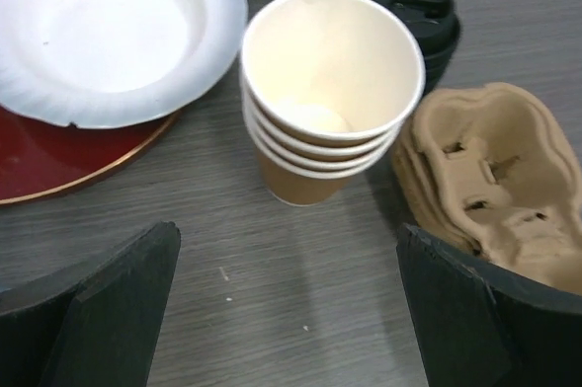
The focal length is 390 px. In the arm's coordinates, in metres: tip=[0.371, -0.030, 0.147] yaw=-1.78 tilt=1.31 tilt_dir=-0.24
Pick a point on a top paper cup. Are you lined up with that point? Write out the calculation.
Top paper cup: at (332, 65)
Spot straight below the gripper: (269, 290)
Offset right in the picture: about 0.030 m
Offset up in the picture: about 0.114 m
Picture right, in the arm's axes = (cos(yaw), sin(yaw)) = (cos(-1.78), sin(-1.78)) = (-0.208, -0.978)
Picture up, in the arm's axes = (-sin(yaw), cos(yaw)) = (0.978, -0.208)
Move = offset right * picture right + offset up * picture up = 0.030 * (-0.208, -0.978) + 0.114 * (0.978, -0.208) = (0.105, -0.053) m
Target = tip + move = (0.371, -0.030) + (0.105, -0.053) = (0.476, -0.083) m
Length of the move = sqrt(0.105^2 + (-0.053)^2) = 0.118 m
Lined up (within 0.02 m)? 0.118 >= 0.02, so no
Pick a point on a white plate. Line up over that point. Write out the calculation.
White plate: at (102, 36)
Spot straight below the gripper: (269, 290)
Offset right in the picture: about -0.142 m
Offset up in the picture: about 0.198 m
Picture right, in the arm's axes = (cos(yaw), sin(yaw)) = (cos(-1.78), sin(-1.78)) = (-0.208, -0.978)
Picture up, in the arm's axes = (-sin(yaw), cos(yaw)) = (0.978, -0.208)
Move = offset right * picture right + offset up * picture up = -0.142 * (-0.208, -0.978) + 0.198 * (0.978, -0.208) = (0.223, 0.098) m
Target = tip + move = (0.371, -0.030) + (0.223, 0.098) = (0.594, 0.068) m
Length of the move = sqrt(0.223^2 + 0.098^2) = 0.244 m
Lined up to begin with (within 0.02 m)? 0.244 >= 0.02, so no
